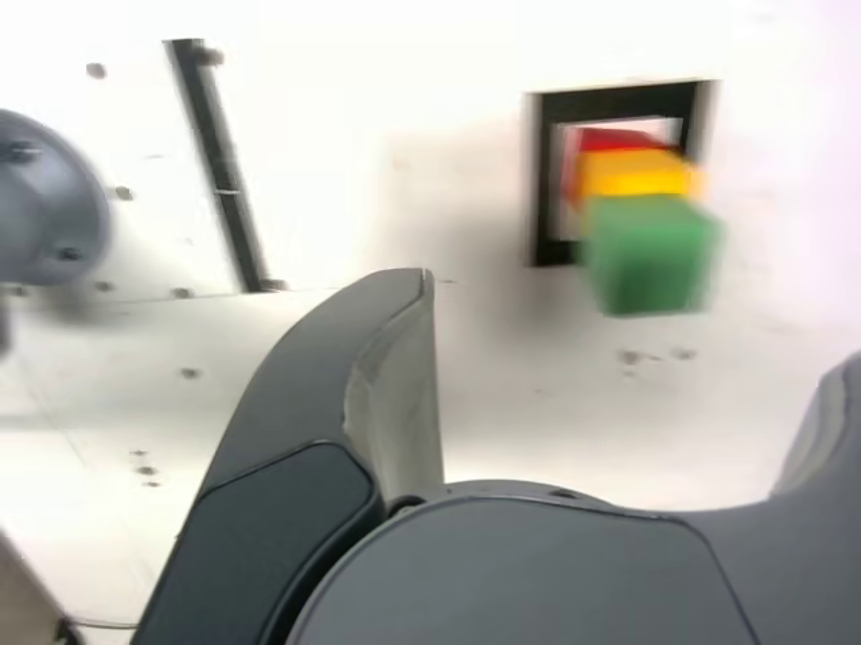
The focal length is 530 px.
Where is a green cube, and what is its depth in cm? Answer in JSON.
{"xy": [650, 249], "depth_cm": 21.1}
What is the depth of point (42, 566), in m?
0.50
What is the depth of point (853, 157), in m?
0.30
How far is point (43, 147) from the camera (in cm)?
28.5
